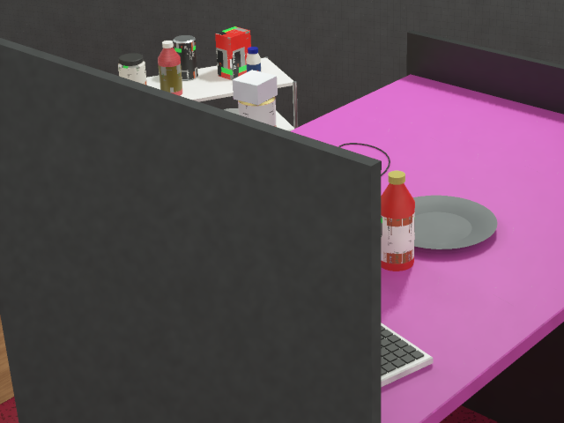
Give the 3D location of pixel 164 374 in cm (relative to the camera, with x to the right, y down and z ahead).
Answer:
(-18.9, 26.2, 188.7)

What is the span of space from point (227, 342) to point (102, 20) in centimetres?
356.2

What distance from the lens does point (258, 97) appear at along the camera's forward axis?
7.438ft

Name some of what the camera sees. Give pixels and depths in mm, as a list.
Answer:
- box (255, 87): 2259 mm
- bottle (397, 225): 2047 mm

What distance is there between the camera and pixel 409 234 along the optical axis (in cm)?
206.5

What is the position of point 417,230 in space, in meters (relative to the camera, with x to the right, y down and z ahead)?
(0.256, 0.036, 2.216)

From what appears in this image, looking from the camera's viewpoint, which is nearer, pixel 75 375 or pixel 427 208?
pixel 75 375

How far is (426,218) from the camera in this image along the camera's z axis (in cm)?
225.9

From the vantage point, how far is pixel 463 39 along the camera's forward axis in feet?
14.56

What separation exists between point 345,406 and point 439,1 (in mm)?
3044

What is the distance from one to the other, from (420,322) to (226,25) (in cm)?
308.4

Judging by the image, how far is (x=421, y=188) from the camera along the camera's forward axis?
2385 millimetres

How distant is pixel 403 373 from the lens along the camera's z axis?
5.891 ft

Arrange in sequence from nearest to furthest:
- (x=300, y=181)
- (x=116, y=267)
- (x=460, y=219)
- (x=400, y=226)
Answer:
(x=300, y=181) < (x=116, y=267) < (x=400, y=226) < (x=460, y=219)

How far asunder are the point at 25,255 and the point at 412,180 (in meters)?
0.82

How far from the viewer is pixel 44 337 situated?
211.8 centimetres

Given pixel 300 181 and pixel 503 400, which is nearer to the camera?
pixel 300 181

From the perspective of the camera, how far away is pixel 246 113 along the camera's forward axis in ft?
7.54
